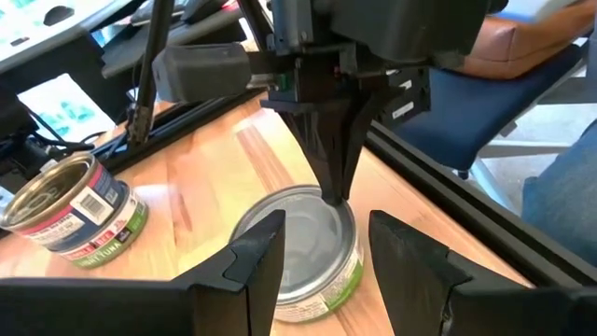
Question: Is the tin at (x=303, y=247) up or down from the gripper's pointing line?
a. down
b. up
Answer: a. down

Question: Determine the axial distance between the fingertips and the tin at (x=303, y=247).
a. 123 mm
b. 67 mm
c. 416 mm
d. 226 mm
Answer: b. 67 mm

